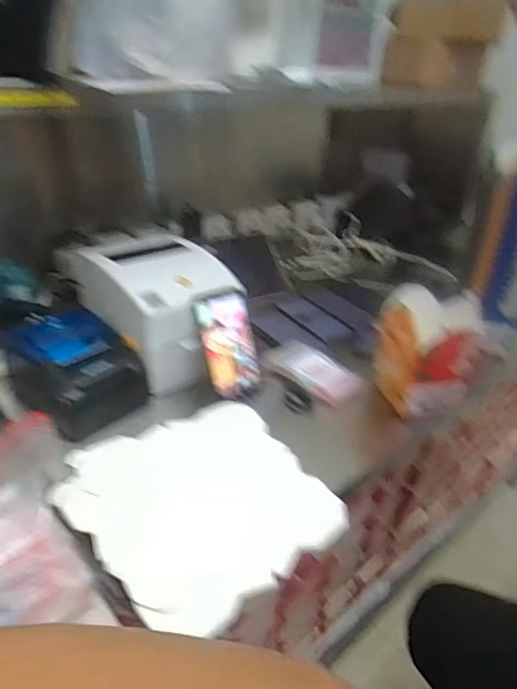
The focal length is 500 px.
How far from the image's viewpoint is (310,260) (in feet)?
3.820

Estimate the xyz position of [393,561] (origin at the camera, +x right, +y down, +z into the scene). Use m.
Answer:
(0.315, 0.508, 1.164)

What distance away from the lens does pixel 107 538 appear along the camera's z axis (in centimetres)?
52.0

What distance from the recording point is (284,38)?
3.985 feet

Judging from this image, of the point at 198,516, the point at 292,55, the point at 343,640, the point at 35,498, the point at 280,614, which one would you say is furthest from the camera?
the point at 292,55

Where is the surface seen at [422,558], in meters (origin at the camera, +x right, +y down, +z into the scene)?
(0.413, 0.540, 1.256)

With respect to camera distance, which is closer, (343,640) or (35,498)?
(35,498)

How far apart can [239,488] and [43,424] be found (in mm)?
271

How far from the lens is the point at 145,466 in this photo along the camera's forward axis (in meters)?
0.614

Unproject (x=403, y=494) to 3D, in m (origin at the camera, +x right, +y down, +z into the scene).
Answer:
(0.303, 0.314, 1.039)

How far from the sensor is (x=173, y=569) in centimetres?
49.5

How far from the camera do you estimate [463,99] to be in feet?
4.237

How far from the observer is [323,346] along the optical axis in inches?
34.82

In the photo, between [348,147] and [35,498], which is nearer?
[35,498]

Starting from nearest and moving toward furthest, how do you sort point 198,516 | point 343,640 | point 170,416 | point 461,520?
1. point 198,516
2. point 170,416
3. point 343,640
4. point 461,520

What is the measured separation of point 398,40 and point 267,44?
15.20 inches

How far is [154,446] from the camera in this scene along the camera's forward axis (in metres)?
0.640

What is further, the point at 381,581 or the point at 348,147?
the point at 348,147

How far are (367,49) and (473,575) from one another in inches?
58.98

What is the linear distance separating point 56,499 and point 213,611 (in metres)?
0.217

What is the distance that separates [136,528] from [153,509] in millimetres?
31

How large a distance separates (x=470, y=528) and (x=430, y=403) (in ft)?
3.215

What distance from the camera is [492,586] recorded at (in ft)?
4.814
